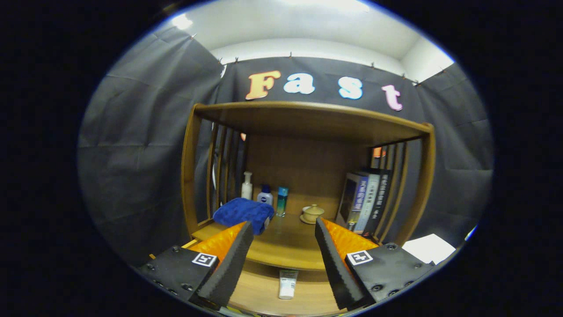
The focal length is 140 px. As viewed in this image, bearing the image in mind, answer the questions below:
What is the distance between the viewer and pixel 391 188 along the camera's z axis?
349 millimetres

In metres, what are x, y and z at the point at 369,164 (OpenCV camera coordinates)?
(0.373, 0.003, 0.562)

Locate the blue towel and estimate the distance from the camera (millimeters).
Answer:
[243,212], 454 millimeters

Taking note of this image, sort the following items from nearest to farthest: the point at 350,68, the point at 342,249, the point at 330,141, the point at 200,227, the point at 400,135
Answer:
1. the point at 342,249
2. the point at 400,135
3. the point at 200,227
4. the point at 330,141
5. the point at 350,68

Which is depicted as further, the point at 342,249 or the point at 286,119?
the point at 286,119

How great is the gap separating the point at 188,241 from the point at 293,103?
1250mm

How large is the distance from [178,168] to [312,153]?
86.7 cm

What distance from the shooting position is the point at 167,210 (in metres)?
0.655

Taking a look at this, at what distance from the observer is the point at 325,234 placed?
4.19 inches

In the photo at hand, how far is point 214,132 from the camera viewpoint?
1.334ft

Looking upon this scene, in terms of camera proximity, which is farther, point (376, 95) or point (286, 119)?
point (376, 95)

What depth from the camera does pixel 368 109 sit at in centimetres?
88.6

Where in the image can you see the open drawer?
(264,292)

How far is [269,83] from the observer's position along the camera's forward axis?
1.036 meters

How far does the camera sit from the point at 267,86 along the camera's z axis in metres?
1.038

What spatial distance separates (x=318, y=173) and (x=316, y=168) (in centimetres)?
2.3

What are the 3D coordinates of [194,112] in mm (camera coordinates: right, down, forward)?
(-239, -157, 299)

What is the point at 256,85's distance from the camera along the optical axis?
105.8cm

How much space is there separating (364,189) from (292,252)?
0.299 metres
